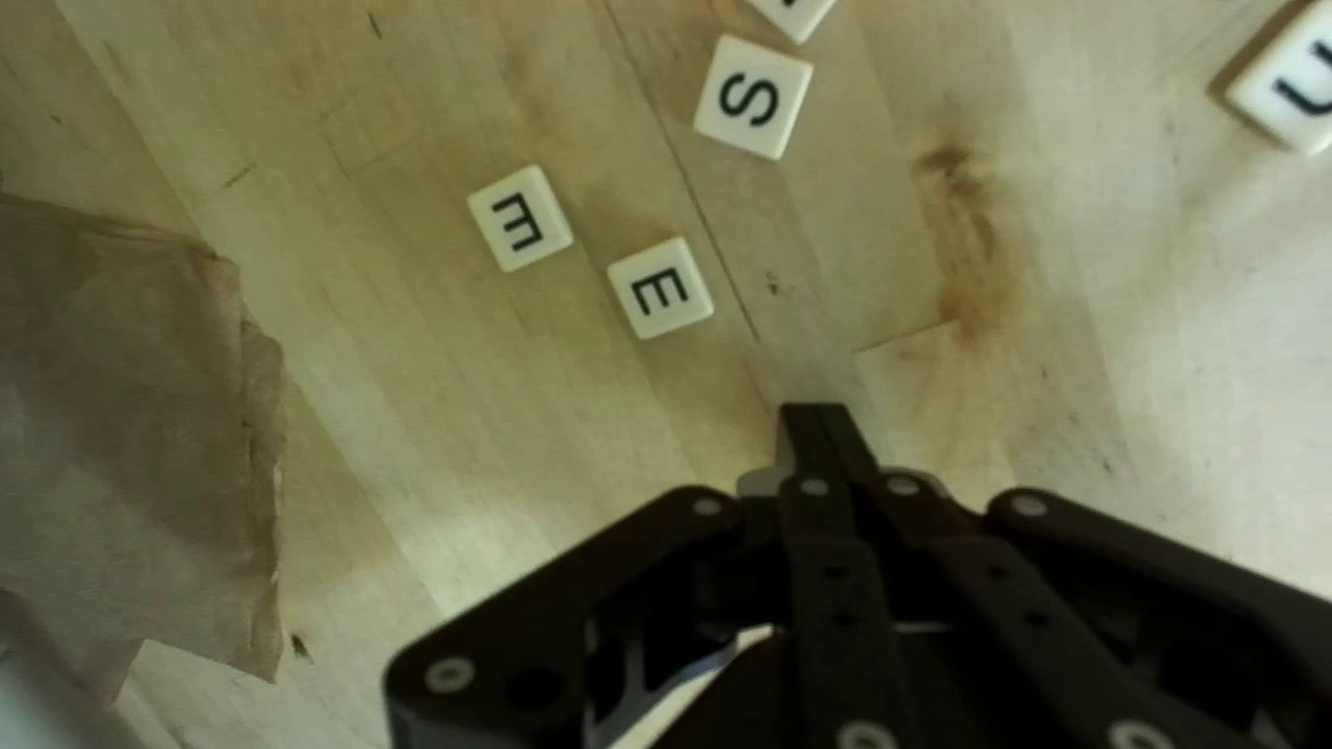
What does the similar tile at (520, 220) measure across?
~1.9 centimeters
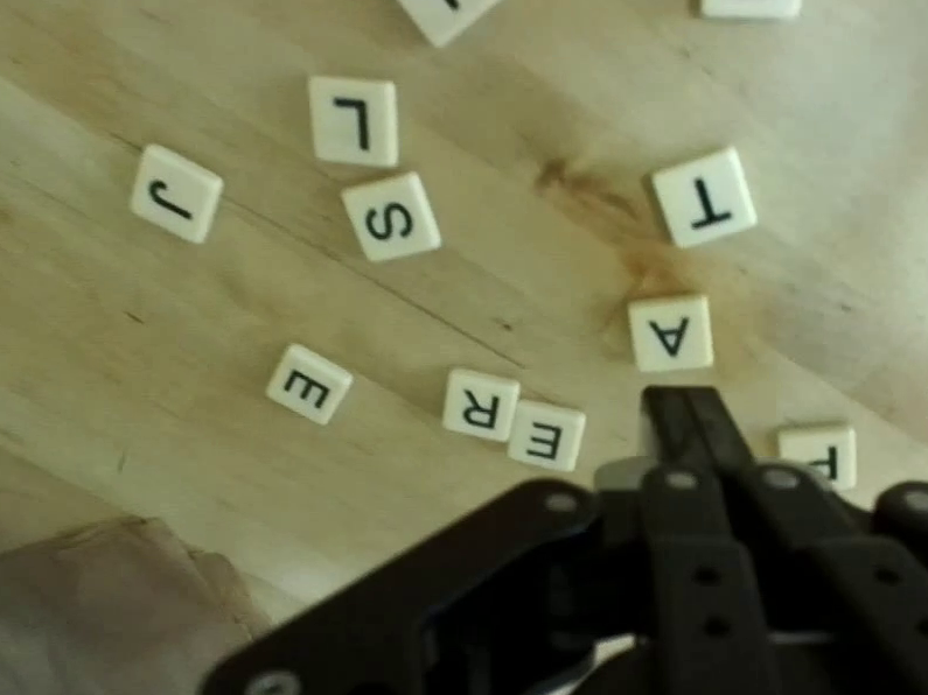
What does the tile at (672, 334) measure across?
~1.9 centimeters
